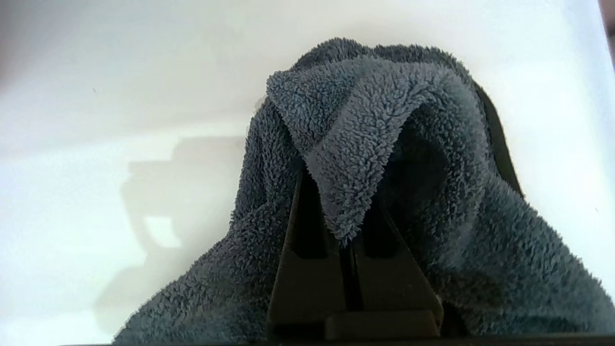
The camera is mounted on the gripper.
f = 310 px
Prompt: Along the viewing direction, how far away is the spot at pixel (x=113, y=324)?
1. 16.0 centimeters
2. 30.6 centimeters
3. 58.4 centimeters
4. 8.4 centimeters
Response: 1

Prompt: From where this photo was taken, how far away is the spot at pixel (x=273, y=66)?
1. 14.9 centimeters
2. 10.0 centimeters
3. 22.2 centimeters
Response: 1

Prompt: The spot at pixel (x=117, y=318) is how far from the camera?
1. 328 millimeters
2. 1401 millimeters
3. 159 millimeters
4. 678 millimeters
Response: 3

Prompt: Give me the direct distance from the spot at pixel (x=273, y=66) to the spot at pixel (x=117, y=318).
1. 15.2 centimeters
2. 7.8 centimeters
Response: 1

